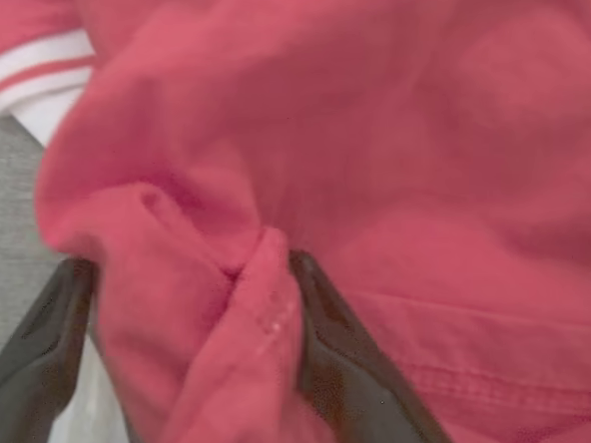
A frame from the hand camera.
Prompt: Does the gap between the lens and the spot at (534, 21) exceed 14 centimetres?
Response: Nope.

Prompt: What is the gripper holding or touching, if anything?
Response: It has a bunched-up fold of red fabric between its two dark fingers.

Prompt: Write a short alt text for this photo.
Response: Close-up of a robot gripper at work on a crumpled red garment with white trim, lying on a grey surface.

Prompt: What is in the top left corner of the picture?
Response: It is a red and white striped band of fabric, like the trim on a piece of clothing.

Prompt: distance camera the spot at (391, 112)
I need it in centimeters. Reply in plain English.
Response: The distance between the camera and the spot at (391, 112) comes out to 10.2 centimetres.

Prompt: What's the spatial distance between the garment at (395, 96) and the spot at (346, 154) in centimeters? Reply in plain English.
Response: distance from the garment at (395, 96) to the spot at (346, 154) is roughly 1.4 centimetres

